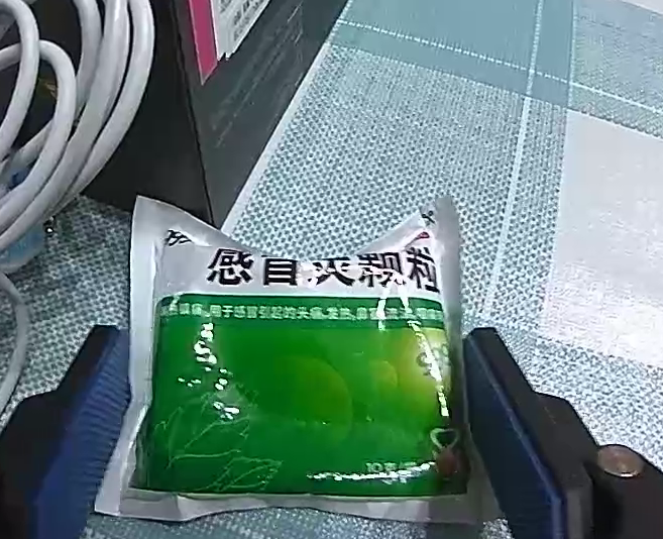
the spot at x=299, y=287 depth (from camera) (cm):
12.3
can see the table:
true
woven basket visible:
false
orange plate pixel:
can't see any orange plate
depth of the spot at x=29, y=350 (cm):
12.9
